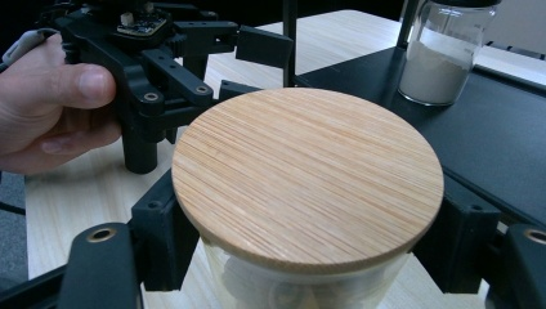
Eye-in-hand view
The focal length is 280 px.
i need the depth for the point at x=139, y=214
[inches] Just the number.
2.5
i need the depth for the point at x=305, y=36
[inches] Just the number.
18.2
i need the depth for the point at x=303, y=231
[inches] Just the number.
2.0
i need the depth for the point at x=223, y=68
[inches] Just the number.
14.5
